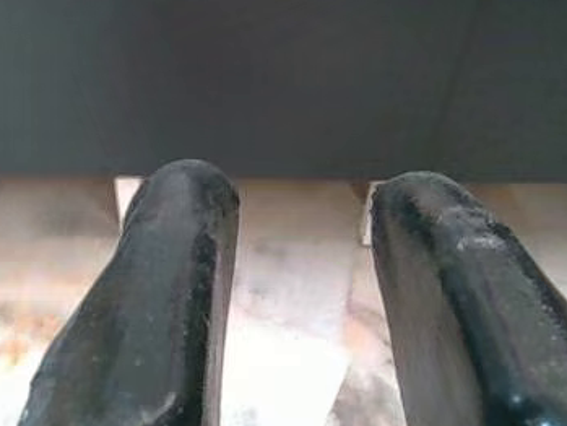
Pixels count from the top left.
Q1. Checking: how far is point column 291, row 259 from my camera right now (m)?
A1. 1.076 metres

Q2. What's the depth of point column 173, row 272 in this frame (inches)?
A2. 2.6 inches

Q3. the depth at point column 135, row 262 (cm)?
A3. 6.8 centimetres

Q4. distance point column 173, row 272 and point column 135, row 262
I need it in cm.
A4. 0.5 centimetres

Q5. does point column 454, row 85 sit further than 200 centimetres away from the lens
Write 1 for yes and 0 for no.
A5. 0

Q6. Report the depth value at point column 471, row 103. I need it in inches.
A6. 33.1 inches

